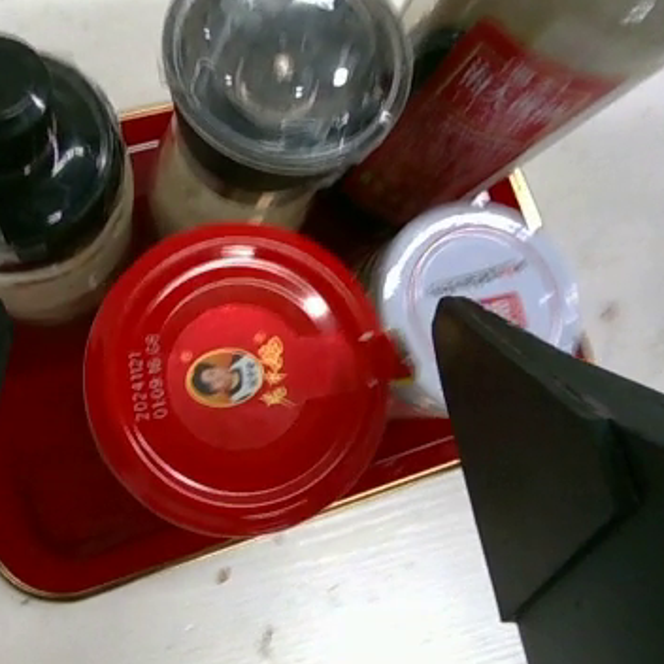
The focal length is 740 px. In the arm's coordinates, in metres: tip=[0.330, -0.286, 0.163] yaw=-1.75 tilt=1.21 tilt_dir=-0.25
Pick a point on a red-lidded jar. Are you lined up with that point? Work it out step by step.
Red-lidded jar: pixel (238, 378)
Going straight down, the gripper lands at: (211, 322)
Gap right in the image ≈ 0.006 m
Gap up in the image ≈ -0.011 m
Image right, in the arm's axes = (cos(yaw), sin(yaw)) = (cos(-1.75), sin(-1.75)) = (-0.178, -0.984)
Image up, in the arm's axes = (-sin(yaw), cos(yaw)) = (0.984, -0.178)
Move = gap right × image right + gap up × image up = 0.006 × (-0.178, -0.984) + (-0.011) × (0.984, -0.178) = (-0.012, -0.004) m
Target = tip + move = (0.330, -0.286) + (-0.012, -0.004) = (0.318, -0.290) m
Length of the move = √((-0.012)² + (-0.004)²) = 0.013 m
Lined up (within 0.02 m)? 0.013 < 0.02, so yes
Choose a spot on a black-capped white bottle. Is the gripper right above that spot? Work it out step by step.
Black-capped white bottle: pixel (8, 176)
Going straight down, the gripper lands at: (211, 322)
Gap right in the image ≈ -0.046 m
Gap up in the image ≈ 0.037 m
Image right, in the arm's axes = (cos(yaw), sin(yaw)) = (cos(-1.75), sin(-1.75)) = (-0.178, -0.984)
Image up, in the arm's axes = (-sin(yaw), cos(yaw)) = (0.984, -0.178)
Move = gap right × image right + gap up × image up = -0.046 × (-0.178, -0.984) + 0.037 × (0.984, -0.178) = (0.045, 0.039) m
Target = tip + move = (0.330, -0.286) + (0.045, 0.039) = (0.375, -0.247) m
Length of the move = √(0.045² + 0.039²) = 0.060 m
Lined up (within 0.02 m)? 0.060 ≥ 0.02, so no
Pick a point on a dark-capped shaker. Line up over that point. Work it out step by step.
Dark-capped shaker: pixel (283, 72)
Going straight down, the gripper lands at: (211, 322)
Gap right in the image ≈ 0.017 m
Gap up in the image ≈ 0.062 m
Image right, in the arm's axes = (cos(yaw), sin(yaw)) = (cos(-1.75), sin(-1.75)) = (-0.178, -0.984)
Image up, in the arm's axes = (-sin(yaw), cos(yaw)) = (0.984, -0.178)
Move = gap right × image right + gap up × image up = 0.017 × (-0.178, -0.984) + 0.062 × (0.984, -0.178) = (0.058, -0.028) m
Target = tip + move = (0.330, -0.286) + (0.058, -0.028) = (0.388, -0.314) m
Length of the move = √(0.058² + (-0.028)²) = 0.064 m
Already lined up (within 0.02 m)? 0.064 ≥ 0.02, so no
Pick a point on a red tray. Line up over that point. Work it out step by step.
Red tray: pixel (40, 532)
Going straight down, the gripper lands at: (211, 322)
Gap right in the image ≈ -0.040 m
Gap up in the image ≈ -0.050 m
Image right, in the arm's axes = (cos(yaw), sin(yaw)) = (cos(-1.75), sin(-1.75)) = (-0.178, -0.984)
Image up, in the arm's axes = (-sin(yaw), cos(yaw)) = (0.984, -0.178)
Move = gap right × image right + gap up × image up = -0.040 × (-0.178, -0.984) + (-0.050) × (0.984, -0.178) = (-0.042, 0.048) m
Target = tip + move = (0.330, -0.286) + (-0.042, 0.048) = (0.288, -0.238) m
Length of the move = √((-0.042)² + 0.048²) = 0.064 m
Already lined up (within 0.02 m)? 0.064 ≥ 0.02, so no
